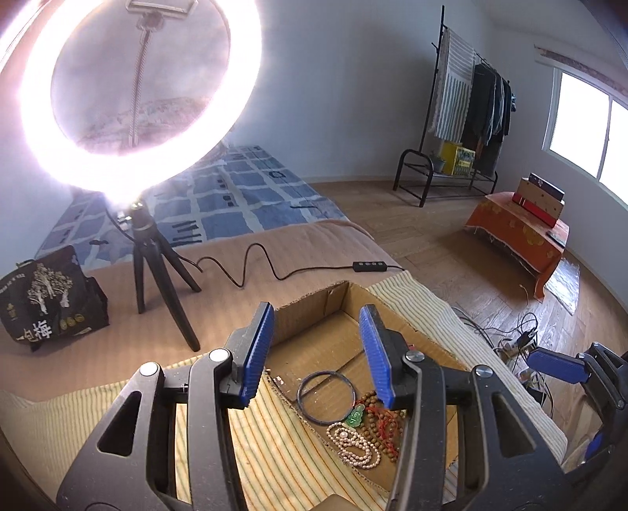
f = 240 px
Prompt: Which would the camera see as farther away: the point at (421, 125) or the point at (506, 322)?
Response: the point at (421, 125)

Prompt: Do you think the point at (450, 118) or the point at (337, 238) is closer to the camera?
Response: the point at (337, 238)

Prompt: dist the point at (450, 118) to the point at (248, 280) (millimeters)?
Response: about 1946 mm

Prompt: By what amount is the point at (317, 206) deeper than the point at (248, 280) (millimeters)?
Response: about 299 mm

Prompt: Length of the straight line joining the point at (421, 125) and the point at (506, 322) (millimeters)?
Response: about 1882 mm

